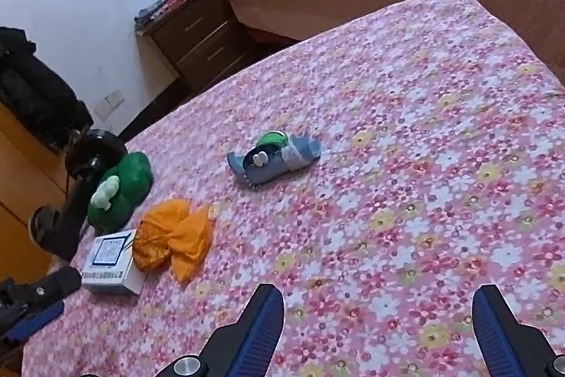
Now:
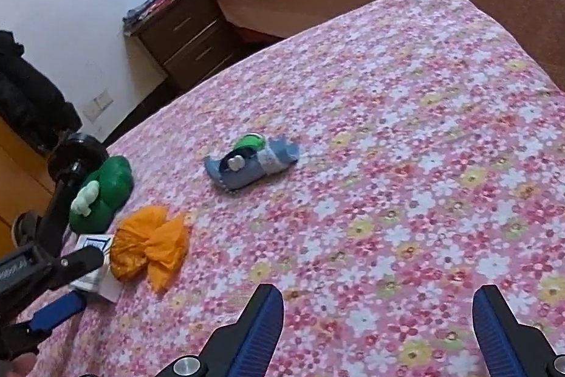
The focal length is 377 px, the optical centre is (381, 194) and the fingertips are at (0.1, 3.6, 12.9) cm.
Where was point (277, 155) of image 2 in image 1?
[301, 151]
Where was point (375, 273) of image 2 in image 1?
[396, 262]
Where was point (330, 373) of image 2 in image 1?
[353, 356]
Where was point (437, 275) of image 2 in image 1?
[455, 264]
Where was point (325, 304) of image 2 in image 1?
[349, 292]
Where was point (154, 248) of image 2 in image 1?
[177, 240]
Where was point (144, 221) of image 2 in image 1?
[167, 214]
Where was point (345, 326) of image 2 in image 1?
[367, 312]
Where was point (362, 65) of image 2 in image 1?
[379, 67]
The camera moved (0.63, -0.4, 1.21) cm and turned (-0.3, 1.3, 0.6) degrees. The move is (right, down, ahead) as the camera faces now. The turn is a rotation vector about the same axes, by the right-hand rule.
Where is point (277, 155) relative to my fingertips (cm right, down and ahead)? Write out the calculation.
Match in image 1: (301, 151)
Lens distortion: small
Corrected for the turn = (301, 151) rotated by (0.3, -1.3, -0.6) degrees = (292, 150)
Disparity in x = 292 - 277 = 15 px
Pixels from centre = 292 - 381 = -89 px
Depth = (focal length · move right - pixels from centre · move ahead) / disparity = (377 · 0.63 - (-89) · 1.21) / 15 = (237.51 - (-107.69)) / 15 = 345.2 / 15 = 23.0 cm
Right of the camera ≈ -6.6 cm
Down from the camera ≈ -2.4 cm
From the fingertips = (right, down, depth) - fingertips = (-6.6, -2.4, 23.0) - (0.1, 3.6, 12.9) = (-6.7, -6.0, 10.1) cm
Between the fingers? no
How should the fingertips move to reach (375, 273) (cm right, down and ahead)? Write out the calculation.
Match in image 1: (396, 262)
Lens distortion: small
Corrected for the turn = (396, 262) rotated by (0.3, -1.3, -0.6) degrees = (388, 260)
Disparity in x = 388 - 375 = 13 px
Pixels from centre = 388 - 381 = 7 px
Depth = (focal length · move right - pixels from centre · move ahead) / disparity = (377 · 0.63 - 7 · 1.21) / 13 = (237.51 - 8.47) / 13 = 229.04 / 13 = 17.6 cm
Right of the camera = (x - centre x) · depth / focal length = (375 - 381) · 17.6 / 377 = -0.3 cm
Down from the camera = (y - centre y) · depth / focal length = (273 - 194) · 17.6 / 377 = 3.7 cm
From the fingertips = (right, down, depth) - fingertips = (-0.3, 3.7, 17.6) - (0.1, 3.6, 12.9) = (-0.4, 0.1, 4.7) cm
Between the fingers? no
